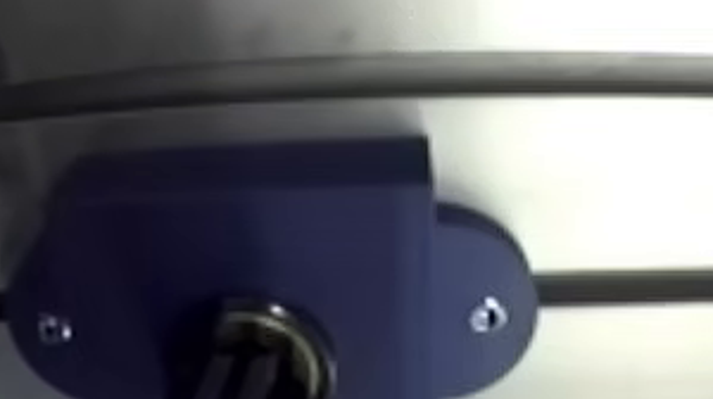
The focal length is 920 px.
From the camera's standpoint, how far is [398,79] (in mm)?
185

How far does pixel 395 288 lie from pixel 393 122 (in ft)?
0.114

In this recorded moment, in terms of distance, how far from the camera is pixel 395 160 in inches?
6.84

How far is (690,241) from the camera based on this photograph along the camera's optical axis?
19.2 centimetres

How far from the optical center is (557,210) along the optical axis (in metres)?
0.190

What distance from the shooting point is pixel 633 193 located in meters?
0.188

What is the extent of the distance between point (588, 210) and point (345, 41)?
0.205 feet

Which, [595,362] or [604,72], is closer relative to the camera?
[604,72]

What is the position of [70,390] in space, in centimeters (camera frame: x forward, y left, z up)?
(20.2, 6.7, -4.3)

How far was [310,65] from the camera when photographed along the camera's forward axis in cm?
18.4

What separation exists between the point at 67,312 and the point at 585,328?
117 mm

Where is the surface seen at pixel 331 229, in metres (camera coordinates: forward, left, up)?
(0.167, 0.005, -0.005)

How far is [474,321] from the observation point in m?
0.192

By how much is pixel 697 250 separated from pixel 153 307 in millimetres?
117

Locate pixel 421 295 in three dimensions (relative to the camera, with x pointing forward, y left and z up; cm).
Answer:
(17.2, -1.2, -1.8)

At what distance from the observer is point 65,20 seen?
0.177m

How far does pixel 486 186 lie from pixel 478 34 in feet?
0.108

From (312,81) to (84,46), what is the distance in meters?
0.048

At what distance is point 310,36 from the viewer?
17.7cm

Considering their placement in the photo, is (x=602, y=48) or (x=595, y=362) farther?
(x=595, y=362)
